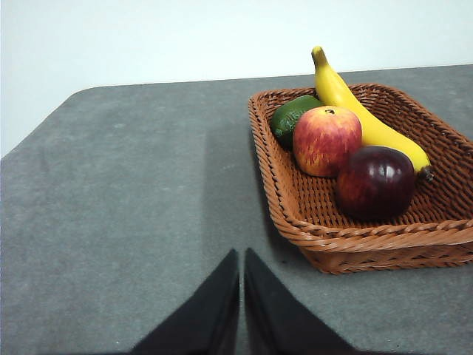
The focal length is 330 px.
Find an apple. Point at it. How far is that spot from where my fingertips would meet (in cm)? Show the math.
Where the fingertips would meet: pixel (244, 258), depth: about 12.3 cm
Apple: pixel (327, 131), depth: about 32.1 cm
Ahead = object depth - fingertip depth = 32.1 - 12.3 = 19.8 cm
Right of the fingertips: about 8.1 cm
Down from the fingertips: about -7.4 cm
Distance = sqrt(ahead^2 + right^2 + down^2) = sqrt(19.8^2 + 8.1^2 + (-7.4)^2) = 22.6 cm
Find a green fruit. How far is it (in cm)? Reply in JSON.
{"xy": [286, 116], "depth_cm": 39.0}
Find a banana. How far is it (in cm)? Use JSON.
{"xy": [334, 92], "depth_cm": 40.0}
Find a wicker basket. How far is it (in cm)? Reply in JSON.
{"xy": [432, 234], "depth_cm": 20.9}
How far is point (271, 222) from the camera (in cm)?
31.6
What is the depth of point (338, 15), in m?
0.658
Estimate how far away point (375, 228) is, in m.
0.211
